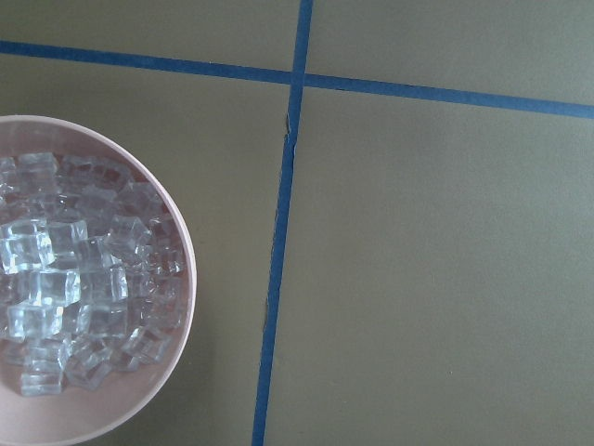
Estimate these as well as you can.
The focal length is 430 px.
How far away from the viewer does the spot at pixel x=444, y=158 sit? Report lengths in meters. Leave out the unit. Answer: 0.347
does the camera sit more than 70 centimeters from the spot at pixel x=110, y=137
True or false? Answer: false
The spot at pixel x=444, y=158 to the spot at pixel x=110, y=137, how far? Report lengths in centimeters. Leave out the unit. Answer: 27.0
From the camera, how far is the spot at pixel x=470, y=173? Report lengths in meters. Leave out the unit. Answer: 0.348
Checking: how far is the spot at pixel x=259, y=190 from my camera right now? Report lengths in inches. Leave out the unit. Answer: 13.7
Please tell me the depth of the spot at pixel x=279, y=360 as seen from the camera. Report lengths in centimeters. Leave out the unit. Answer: 35.5
